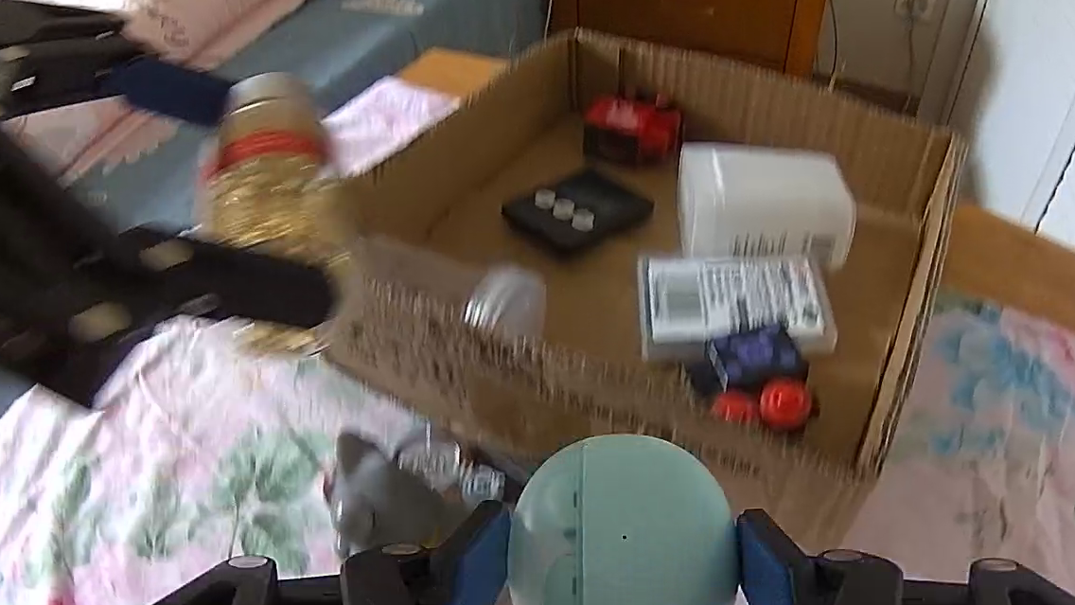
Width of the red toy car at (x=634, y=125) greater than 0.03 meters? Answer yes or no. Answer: yes
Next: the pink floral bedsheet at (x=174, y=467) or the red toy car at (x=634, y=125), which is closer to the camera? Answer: pink floral bedsheet
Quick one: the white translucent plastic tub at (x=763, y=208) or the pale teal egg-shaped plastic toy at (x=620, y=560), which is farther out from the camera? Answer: white translucent plastic tub
